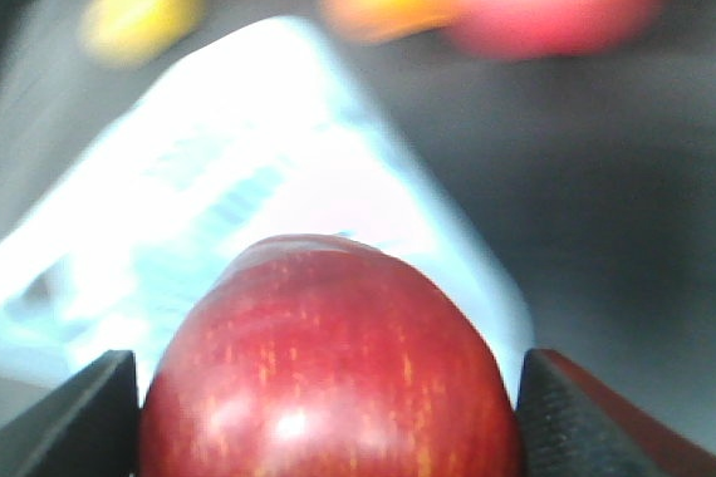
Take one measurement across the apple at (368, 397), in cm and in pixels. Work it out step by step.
Physical size ≈ 6.5 cm
Opposite edges: (146, 397), (508, 397)
Size in the image = 508 - 146 = 362 px
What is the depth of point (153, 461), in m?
0.104
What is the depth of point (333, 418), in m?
0.096
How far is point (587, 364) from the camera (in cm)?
27.4
